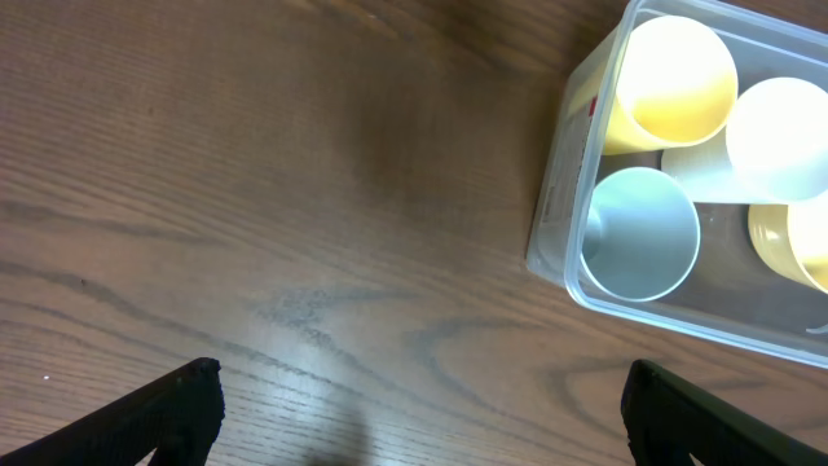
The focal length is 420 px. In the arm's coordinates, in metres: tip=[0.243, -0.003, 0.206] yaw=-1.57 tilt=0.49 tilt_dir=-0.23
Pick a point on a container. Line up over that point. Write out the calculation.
Container: at (738, 306)
Where the gripper would land: (379, 286)
Offset right in the picture ≈ 0.291 m
Offset up in the picture ≈ -0.016 m
Picture right, in the arm's axes = (cos(yaw), sin(yaw)) = (cos(-1.57), sin(-1.57)) = (0.001, -1.000)
Picture up, in the arm's axes = (-sin(yaw), cos(yaw)) = (1.000, 0.001)
Move = offset right × picture right + offset up × picture up = 0.291 × (0.001, -1.000) + (-0.016) × (1.000, 0.001) = (-0.016, -0.291) m
New position = tip + move = (0.243, -0.003) + (-0.016, -0.291) = (0.227, -0.294) m
Length of the move = √((-0.016)² + (-0.291)²) = 0.291 m
Lined up to begin with (within 0.02 m)? 0.291 ≥ 0.02, so no
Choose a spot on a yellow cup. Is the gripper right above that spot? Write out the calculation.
Yellow cup: at (789, 227)
Where the gripper would land: (379, 286)
Offset right in the picture ≈ 0.277 m
Offset up in the picture ≈ 0.046 m
Picture right, in the arm's axes = (cos(yaw), sin(yaw)) = (cos(-1.57), sin(-1.57)) = (0.001, -1.000)
Picture up, in the arm's axes = (-sin(yaw), cos(yaw)) = (1.000, 0.001)
Move = offset right × picture right + offset up × picture up = 0.277 × (0.001, -1.000) + 0.046 × (1.000, 0.001) = (0.046, -0.277) m
New position = tip + move = (0.243, -0.003) + (0.046, -0.277) = (0.289, -0.280) m
Length of the move = √(0.046² + (-0.277)²) = 0.281 m
Lined up (within 0.02 m)? 0.281 ≥ 0.02, so no
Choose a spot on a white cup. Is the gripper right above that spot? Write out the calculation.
White cup: at (642, 237)
Where the gripper would land: (379, 286)
Offset right in the picture ≈ 0.172 m
Offset up in the picture ≈ 0.037 m
Picture right, in the arm's axes = (cos(yaw), sin(yaw)) = (cos(-1.57), sin(-1.57)) = (0.001, -1.000)
Picture up, in the arm's axes = (-sin(yaw), cos(yaw)) = (1.000, 0.001)
Move = offset right × picture right + offset up × picture up = 0.172 × (0.001, -1.000) + 0.037 × (1.000, 0.001) = (0.037, -0.172) m
New position = tip + move = (0.243, -0.003) + (0.037, -0.172) = (0.280, -0.175) m
Length of the move = √(0.037² + (-0.172)²) = 0.176 m
Lined up (within 0.02 m)? 0.176 ≥ 0.02, so no
